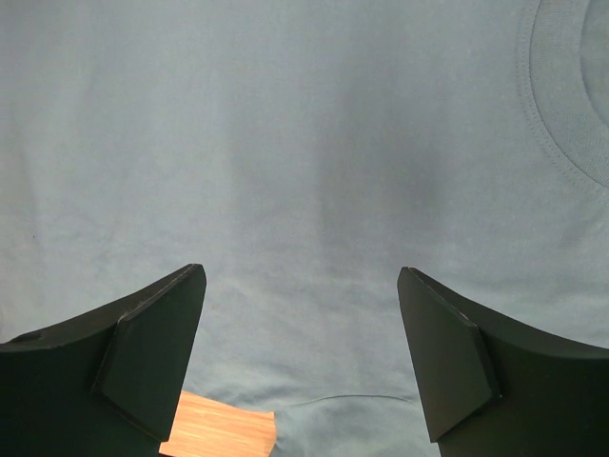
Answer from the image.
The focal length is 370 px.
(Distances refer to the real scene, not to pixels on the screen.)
Measured point to point, pixel (326, 191) and pixel (142, 56) are 190 mm apart.
Of pixel (326, 191) and pixel (217, 395), the one in front from the camera's view is pixel (326, 191).
In the real scene, pixel (287, 307) and pixel (207, 349) are separated by 94 mm, point to point.
The estimated depth of pixel (336, 285) from the camera is 266 mm.
In camera coordinates, pixel (142, 56) has a depth of 298 mm.
The camera sees pixel (296, 359) at a depth of 290 mm.
From where the picture was taken, pixel (207, 349) is about 324 mm away.
